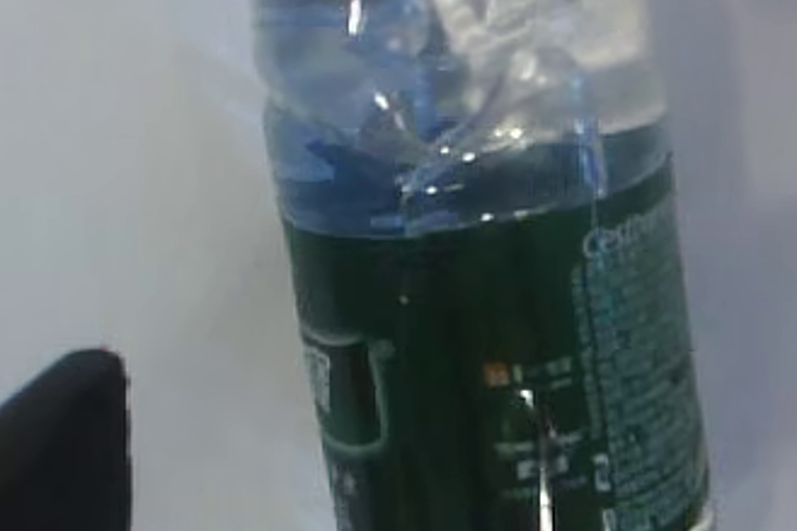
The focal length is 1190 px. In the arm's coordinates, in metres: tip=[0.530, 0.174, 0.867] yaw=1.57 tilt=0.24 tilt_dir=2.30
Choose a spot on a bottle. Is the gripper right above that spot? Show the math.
Bottle: at (466, 134)
Where the gripper would land: (415, 296)
Error right in the picture ~ 0.007 m
Error up in the picture ~ 0.021 m
Picture right, in the arm's axes = (cos(yaw), sin(yaw)) = (cos(1.57), sin(1.57)) = (0.001, 1.000)
Picture up, in the arm's axes = (-sin(yaw), cos(yaw)) = (-1.000, 0.001)
Move = error right * picture right + error up * picture up = 0.007 * (0.001, 1.000) + 0.021 * (-1.000, 0.001) = (-0.021, 0.007) m
Target = tip + move = (0.530, 0.174) + (-0.021, 0.007) = (0.509, 0.181) m
Distance to move = sqrt((-0.021)**2 + 0.007**2) = 0.022 m
Lined up (within 0.02 m)? 0.022 >= 0.02, so no
